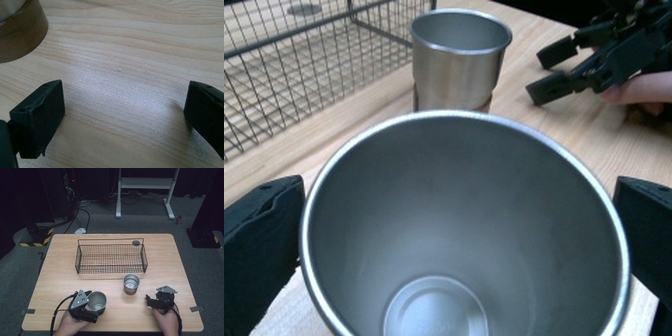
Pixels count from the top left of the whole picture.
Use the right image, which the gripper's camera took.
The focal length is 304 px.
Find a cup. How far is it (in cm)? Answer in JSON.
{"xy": [465, 231], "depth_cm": 14.8}
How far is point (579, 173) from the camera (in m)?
0.095
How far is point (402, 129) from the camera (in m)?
0.108
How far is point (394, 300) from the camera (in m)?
0.168
